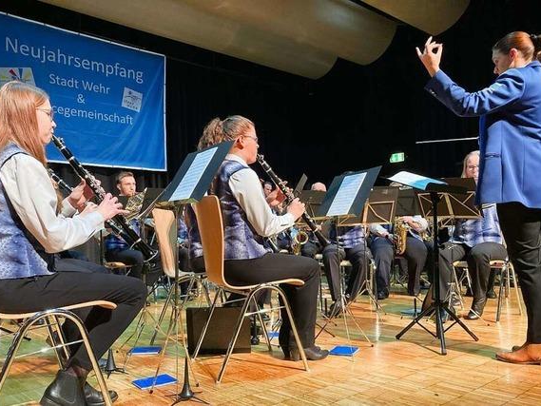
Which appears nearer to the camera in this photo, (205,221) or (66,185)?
(205,221)

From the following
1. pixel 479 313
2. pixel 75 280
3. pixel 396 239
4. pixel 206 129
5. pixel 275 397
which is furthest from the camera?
pixel 396 239

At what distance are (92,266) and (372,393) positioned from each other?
5.53ft

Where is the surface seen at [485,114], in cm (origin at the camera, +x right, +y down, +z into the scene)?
(112, -46, 275)

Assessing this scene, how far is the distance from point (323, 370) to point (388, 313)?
207cm

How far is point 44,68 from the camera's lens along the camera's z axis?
6.40m

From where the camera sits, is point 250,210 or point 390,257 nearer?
point 250,210

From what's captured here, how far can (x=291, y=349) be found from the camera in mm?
2953

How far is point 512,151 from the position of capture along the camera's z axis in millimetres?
2707

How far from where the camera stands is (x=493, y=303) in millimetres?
4990

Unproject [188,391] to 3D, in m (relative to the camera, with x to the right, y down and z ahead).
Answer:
(-0.36, 0.83, 2.30)

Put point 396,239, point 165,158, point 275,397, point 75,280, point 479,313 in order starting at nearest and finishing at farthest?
point 75,280 < point 275,397 < point 479,313 < point 396,239 < point 165,158

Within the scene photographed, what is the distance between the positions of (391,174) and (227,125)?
7009mm

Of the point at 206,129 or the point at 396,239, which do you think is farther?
the point at 396,239

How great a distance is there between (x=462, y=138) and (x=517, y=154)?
19.7 ft

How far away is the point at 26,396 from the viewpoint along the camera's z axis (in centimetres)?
242

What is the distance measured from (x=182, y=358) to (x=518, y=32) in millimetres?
2690

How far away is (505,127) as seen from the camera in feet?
8.99

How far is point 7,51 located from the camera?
6.10 metres

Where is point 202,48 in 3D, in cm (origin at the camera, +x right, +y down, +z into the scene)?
(-102, -234, 791)

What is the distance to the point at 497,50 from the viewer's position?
2879 mm

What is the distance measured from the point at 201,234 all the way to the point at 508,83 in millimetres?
1721

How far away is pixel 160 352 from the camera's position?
3282mm
